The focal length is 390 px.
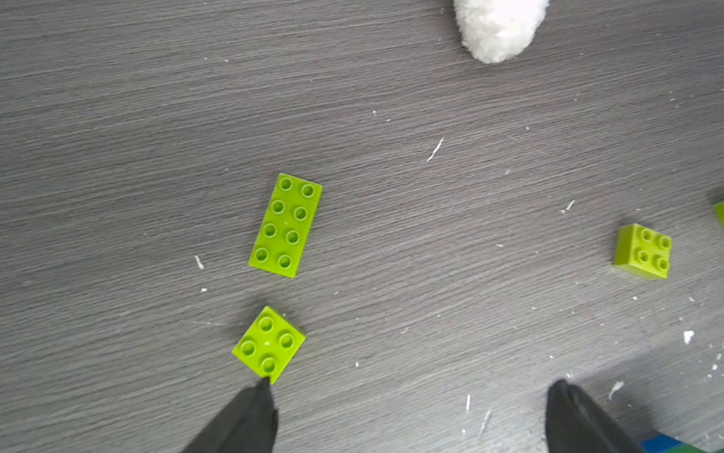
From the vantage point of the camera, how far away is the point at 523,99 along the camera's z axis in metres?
0.31

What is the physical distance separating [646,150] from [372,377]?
28.9 centimetres

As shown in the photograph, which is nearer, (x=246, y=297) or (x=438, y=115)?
(x=246, y=297)

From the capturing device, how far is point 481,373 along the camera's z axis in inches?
10.73

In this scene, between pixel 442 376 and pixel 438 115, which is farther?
pixel 438 115

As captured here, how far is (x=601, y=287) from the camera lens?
0.29m

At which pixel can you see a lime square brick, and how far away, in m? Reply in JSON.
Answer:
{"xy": [268, 344], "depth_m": 0.252}

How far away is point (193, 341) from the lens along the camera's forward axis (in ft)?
0.89

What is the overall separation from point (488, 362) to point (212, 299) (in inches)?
7.61

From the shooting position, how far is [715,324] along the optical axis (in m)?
0.28

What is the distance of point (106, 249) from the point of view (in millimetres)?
277

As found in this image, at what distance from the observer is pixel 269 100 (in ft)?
0.99

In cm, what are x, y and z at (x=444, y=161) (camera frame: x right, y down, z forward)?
(6.7, -4.9, 29.8)

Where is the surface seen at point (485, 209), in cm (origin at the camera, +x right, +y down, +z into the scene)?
(9.8, -1.3, 29.3)

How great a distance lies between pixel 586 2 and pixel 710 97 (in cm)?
14.4

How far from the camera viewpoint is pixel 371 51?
312 millimetres

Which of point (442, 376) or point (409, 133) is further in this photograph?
point (409, 133)

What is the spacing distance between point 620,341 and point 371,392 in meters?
0.19
